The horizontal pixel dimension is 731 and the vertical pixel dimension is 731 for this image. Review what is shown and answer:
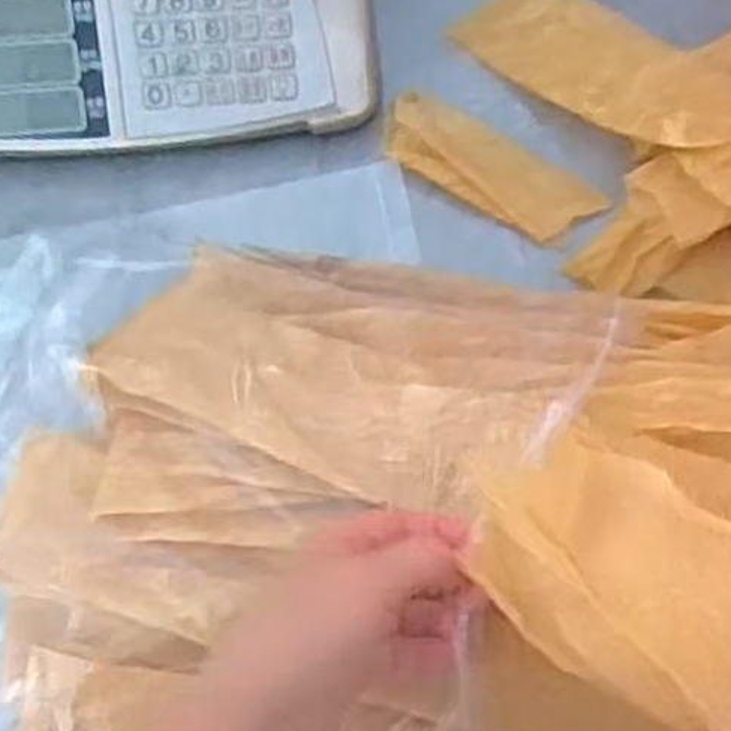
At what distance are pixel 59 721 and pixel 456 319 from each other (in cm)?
27.1

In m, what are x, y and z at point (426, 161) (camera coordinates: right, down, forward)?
(0.042, -0.136, 0.743)

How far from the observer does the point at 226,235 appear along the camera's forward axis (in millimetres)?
738

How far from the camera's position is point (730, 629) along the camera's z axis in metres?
0.353

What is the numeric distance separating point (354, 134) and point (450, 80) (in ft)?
0.251

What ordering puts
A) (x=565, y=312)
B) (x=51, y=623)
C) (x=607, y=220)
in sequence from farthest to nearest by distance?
(x=607, y=220) → (x=565, y=312) → (x=51, y=623)

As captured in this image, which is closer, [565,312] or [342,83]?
[565,312]

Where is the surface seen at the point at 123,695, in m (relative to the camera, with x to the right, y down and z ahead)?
(-0.106, 0.146, 0.481)

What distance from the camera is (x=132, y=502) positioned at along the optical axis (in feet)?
1.665

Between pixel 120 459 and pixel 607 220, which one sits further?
pixel 607 220

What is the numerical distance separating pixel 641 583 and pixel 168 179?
1.627ft

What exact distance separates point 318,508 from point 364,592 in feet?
0.310

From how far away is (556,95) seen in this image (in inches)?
29.39

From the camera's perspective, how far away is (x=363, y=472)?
1.634ft

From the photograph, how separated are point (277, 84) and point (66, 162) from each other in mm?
153

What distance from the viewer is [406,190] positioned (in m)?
0.742

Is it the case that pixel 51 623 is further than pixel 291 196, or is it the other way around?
pixel 291 196

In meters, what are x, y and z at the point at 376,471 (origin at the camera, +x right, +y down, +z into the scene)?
(0.006, 0.049, 0.496)

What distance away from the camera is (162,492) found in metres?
0.510

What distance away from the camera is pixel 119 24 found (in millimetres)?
746

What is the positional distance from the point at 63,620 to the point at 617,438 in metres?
0.264

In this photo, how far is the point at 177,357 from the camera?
1.763 ft

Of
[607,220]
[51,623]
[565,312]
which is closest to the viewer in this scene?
[51,623]
